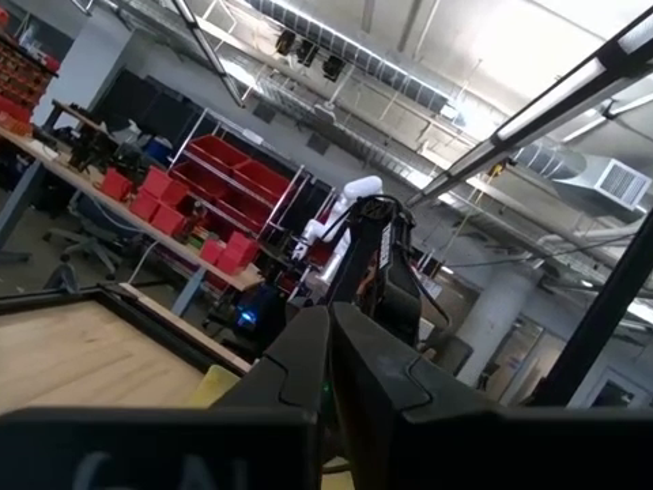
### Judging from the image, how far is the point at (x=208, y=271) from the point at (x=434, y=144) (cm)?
291

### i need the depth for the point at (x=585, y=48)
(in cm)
258

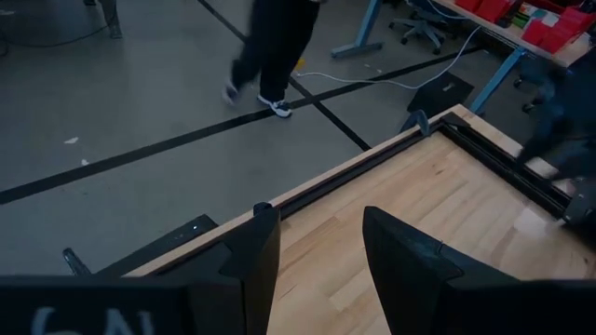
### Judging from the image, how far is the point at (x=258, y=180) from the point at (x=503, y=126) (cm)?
214

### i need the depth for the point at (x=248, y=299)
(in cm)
6

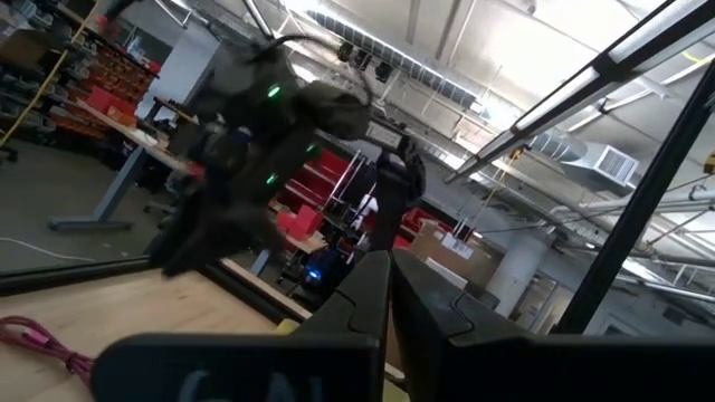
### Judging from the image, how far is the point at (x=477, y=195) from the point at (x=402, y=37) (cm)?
216

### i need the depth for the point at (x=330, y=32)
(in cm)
398

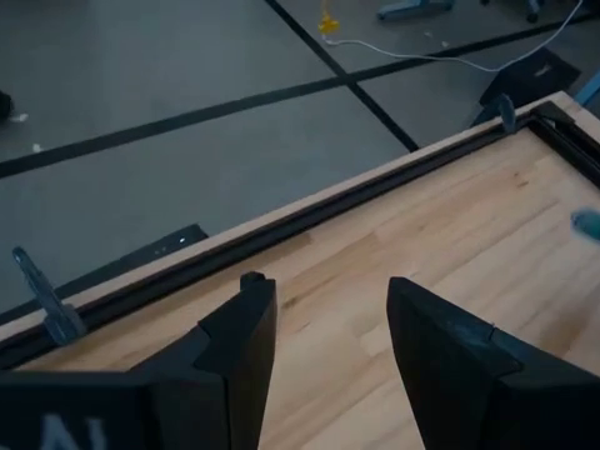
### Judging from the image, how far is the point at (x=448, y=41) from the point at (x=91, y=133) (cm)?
223

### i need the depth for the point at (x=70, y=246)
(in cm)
130

